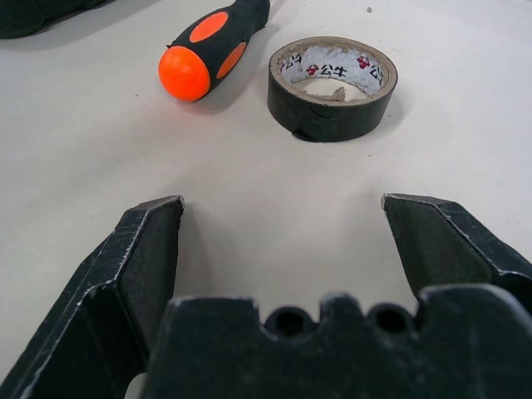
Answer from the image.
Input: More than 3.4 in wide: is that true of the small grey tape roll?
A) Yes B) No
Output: B)
